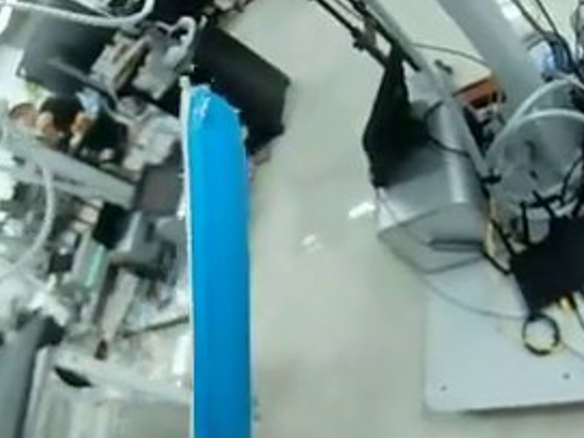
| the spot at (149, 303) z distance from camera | 2.21 m |
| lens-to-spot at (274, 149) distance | 2.13 m |
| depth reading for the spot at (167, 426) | 1.69 m |
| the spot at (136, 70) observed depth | 2.00 m |
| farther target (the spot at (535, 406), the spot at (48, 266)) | The spot at (48, 266) |
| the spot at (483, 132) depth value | 1.00 m |
